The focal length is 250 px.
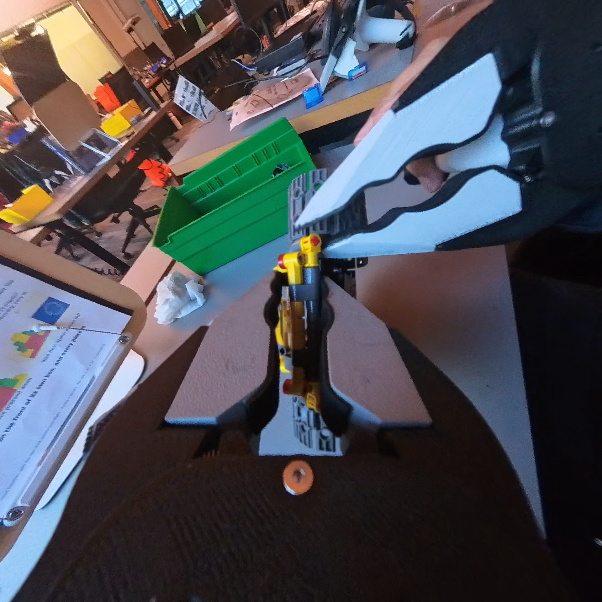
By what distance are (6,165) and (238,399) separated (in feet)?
9.66

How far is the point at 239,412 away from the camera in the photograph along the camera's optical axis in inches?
2.61

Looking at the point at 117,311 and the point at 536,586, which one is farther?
the point at 117,311

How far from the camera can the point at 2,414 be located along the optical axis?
27.4 centimetres

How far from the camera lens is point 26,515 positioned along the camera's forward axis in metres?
0.26

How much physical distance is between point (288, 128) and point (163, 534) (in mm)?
589

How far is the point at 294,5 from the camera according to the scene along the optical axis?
3.19 metres

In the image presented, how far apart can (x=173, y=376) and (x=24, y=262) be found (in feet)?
1.33

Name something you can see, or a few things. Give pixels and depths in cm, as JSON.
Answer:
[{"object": "grey table", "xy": [439, 309], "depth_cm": 26.6}, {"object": "board", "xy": [48, 374], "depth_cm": 30.3}, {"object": "green bin", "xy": [228, 208], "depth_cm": 38.6}]

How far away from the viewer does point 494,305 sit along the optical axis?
0.25 meters

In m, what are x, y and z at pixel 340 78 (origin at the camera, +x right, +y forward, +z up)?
(0.082, 0.524, 0.461)

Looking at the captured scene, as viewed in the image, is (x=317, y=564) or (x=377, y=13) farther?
(x=377, y=13)

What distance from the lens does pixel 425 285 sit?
288mm

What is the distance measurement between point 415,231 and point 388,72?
0.50 m

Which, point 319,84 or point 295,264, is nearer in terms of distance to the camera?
point 295,264

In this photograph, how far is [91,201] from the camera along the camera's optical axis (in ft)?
5.81

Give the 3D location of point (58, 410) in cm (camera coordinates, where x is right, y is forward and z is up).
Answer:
(-28.6, 29.8, -12.9)

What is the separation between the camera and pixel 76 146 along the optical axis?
149.2 centimetres
